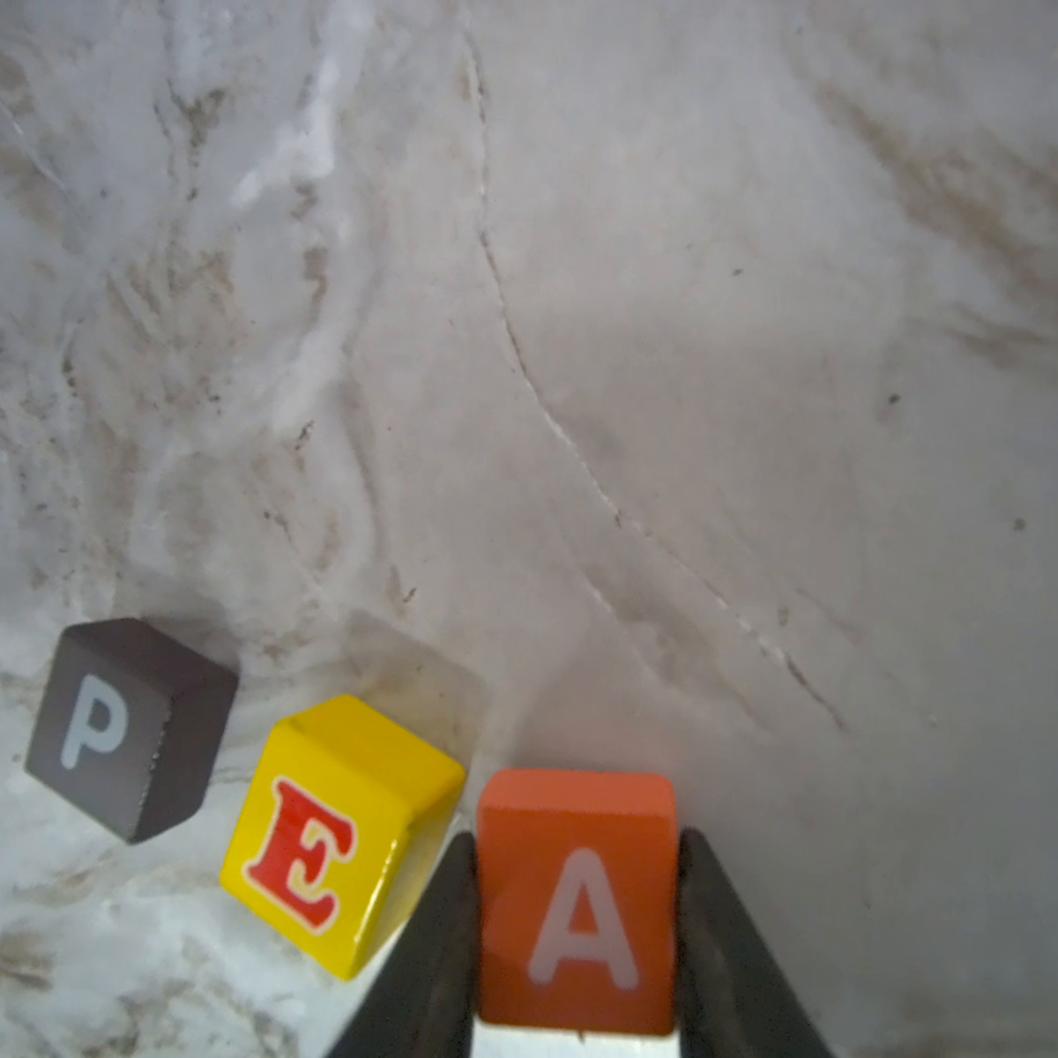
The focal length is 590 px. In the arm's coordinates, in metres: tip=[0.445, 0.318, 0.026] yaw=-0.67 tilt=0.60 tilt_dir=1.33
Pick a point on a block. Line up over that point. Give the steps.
Block: pixel (579, 908)
Spot straight below the gripper: (581, 863)
Offset right in the image ~ 0.003 m
Offset up in the image ~ -0.002 m
Image right, in the arm's axes = (cos(yaw), sin(yaw)) = (cos(-0.67), sin(-0.67)) = (0.784, -0.621)
Image up, in the arm's axes = (-sin(yaw), cos(yaw)) = (0.621, 0.784)
Move = offset right * image right + offset up * image up = 0.003 * (0.784, -0.621) + (-0.002) * (0.621, 0.784) = (0.001, -0.003) m
Target = tip + move = (0.445, 0.318) + (0.001, -0.003) = (0.446, 0.315) m
Length of the move = sqrt(0.001**2 + (-0.003)**2) = 0.003 m
Lined up already (within 0.02 m)? 0.003 < 0.02, so yes
